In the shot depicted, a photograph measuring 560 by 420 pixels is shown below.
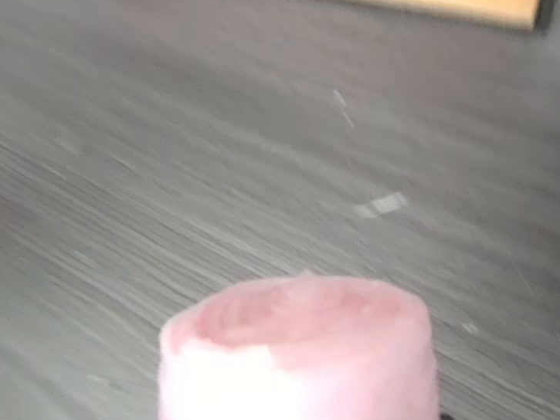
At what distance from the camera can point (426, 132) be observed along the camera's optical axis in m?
0.24

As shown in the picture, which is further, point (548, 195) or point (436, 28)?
point (436, 28)

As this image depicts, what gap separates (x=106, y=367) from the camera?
0.28 meters

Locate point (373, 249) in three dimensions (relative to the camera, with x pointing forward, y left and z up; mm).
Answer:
(239, -43, -16)

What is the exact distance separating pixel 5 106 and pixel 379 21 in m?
0.24

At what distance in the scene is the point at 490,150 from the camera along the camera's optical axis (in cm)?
22.9

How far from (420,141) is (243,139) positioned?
0.09 m

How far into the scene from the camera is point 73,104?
1.067 feet

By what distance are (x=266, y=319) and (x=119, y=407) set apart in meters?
0.22

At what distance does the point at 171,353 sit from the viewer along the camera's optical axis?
74mm

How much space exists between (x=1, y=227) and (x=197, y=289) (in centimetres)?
13.6

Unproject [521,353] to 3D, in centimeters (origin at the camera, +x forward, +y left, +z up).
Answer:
(20.9, -9.7, -5.2)

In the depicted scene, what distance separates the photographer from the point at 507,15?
22.7cm

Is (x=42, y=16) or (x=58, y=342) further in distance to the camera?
(x=42, y=16)

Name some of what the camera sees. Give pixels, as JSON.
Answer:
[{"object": "pink roll", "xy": [296, 373]}]

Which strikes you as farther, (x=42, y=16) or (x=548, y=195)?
(x=42, y=16)

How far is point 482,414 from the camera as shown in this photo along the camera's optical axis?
8.25 inches

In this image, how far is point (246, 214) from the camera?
10.49 inches
